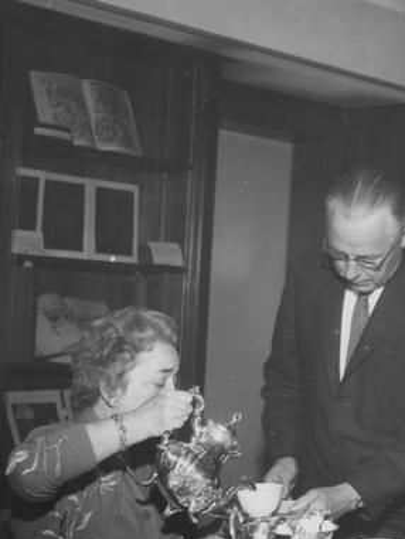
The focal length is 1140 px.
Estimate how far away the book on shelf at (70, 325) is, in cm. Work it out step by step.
Edge pixels: (36, 310), (108, 310)
True size ≈ 23.4 cm
Size in the image = 108 − 36 = 72 px
Depth = focal length × true size / size in the image = 1140 × 23.4 / 72 = 370.5 cm
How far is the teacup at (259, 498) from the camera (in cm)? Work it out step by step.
Edge pixels: (237, 497), (282, 497)
True size ≈ 8.3 cm
Size in the image = 282 − 237 = 45 px
Depth = focal length × true size / size in the image = 1140 × 8.3 / 45 = 210.3 cm
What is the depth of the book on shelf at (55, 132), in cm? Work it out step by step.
Edge pixels: (33, 128), (72, 135)
True size ≈ 12.2 cm
Size in the image = √((72 − 33)² + (135 − 128)²) = 40 px
Depth = focal length × true size / size in the image = 1140 × 12.2 / 40 = 347.7 cm
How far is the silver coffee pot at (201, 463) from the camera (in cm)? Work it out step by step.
Edge pixels: (195, 387), (171, 516)
True size ≈ 24.4 cm
Size in the image = √((195 − 171)² + (516 − 387)²) = 131 px
Depth = focal length × true size / size in the image = 1140 × 24.4 / 131 = 212.3 cm
